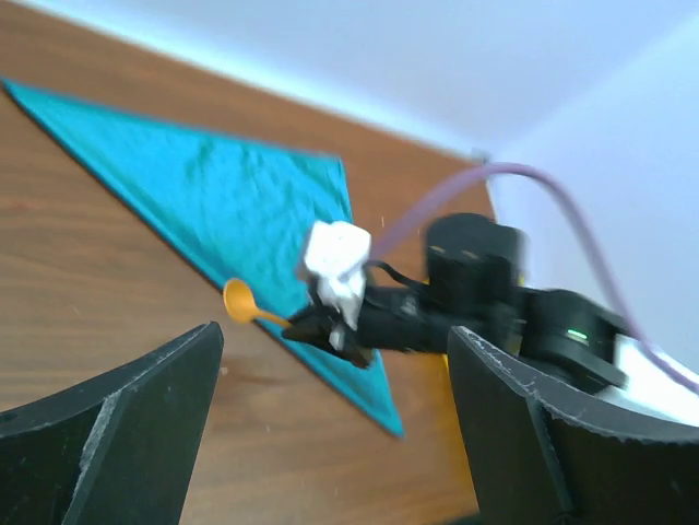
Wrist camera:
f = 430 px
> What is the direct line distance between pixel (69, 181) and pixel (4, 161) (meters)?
0.061
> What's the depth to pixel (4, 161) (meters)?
0.462
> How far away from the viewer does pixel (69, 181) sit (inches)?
19.3
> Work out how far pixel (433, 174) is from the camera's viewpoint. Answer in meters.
0.906
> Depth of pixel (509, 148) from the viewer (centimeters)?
105.1
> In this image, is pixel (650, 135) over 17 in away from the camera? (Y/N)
Y
